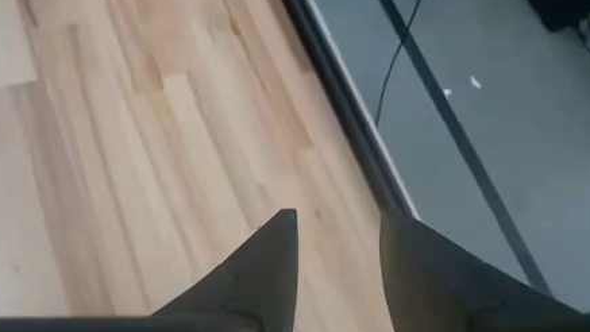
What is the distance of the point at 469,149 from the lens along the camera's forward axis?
167.3 cm

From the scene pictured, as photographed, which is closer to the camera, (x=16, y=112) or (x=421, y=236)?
(x=421, y=236)

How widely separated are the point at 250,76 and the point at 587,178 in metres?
1.939

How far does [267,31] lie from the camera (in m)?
0.457

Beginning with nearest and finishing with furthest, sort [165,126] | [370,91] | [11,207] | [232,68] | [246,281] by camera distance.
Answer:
[246,281] < [11,207] < [165,126] < [232,68] < [370,91]

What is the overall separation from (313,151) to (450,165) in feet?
4.308

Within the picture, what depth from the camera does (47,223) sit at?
1.065 feet

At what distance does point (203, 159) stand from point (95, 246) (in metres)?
0.109

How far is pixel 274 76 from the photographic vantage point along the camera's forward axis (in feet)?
1.442

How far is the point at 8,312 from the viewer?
298 millimetres

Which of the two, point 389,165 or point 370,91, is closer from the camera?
point 389,165

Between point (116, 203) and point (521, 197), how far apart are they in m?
1.688

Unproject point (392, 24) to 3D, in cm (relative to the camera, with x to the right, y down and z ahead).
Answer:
(39.9, -57.9, 176.6)

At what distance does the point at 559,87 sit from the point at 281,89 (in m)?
2.027

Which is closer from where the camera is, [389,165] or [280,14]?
[389,165]

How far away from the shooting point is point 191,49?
0.417m

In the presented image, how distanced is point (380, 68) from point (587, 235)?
3.553 feet

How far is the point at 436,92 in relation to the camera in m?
1.719

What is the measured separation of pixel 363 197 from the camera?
0.426 metres

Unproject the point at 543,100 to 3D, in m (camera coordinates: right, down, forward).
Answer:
(1.116, -0.294, 1.927)

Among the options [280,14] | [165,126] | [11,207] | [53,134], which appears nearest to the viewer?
[11,207]

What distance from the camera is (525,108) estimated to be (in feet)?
6.137

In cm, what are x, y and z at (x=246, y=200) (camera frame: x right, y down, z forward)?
(-4.2, 3.0, 38.4)
